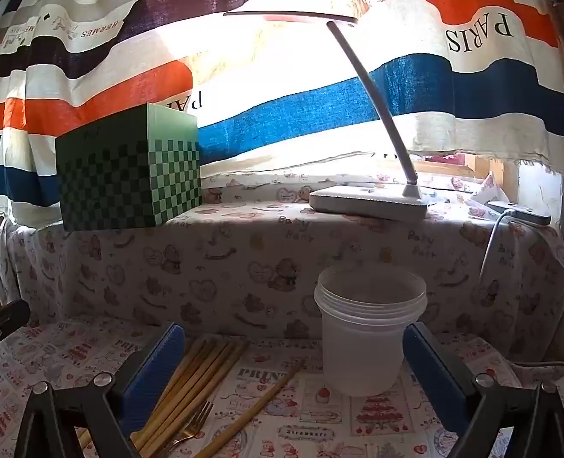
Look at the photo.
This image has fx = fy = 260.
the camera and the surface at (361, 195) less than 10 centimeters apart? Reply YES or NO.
NO
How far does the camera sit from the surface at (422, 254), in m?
0.248 meters
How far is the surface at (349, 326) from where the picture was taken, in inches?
7.0 inches
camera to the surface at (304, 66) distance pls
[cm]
31.8 centimeters
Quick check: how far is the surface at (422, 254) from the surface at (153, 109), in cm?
32.2 centimeters
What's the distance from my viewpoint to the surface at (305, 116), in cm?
34.5 centimeters
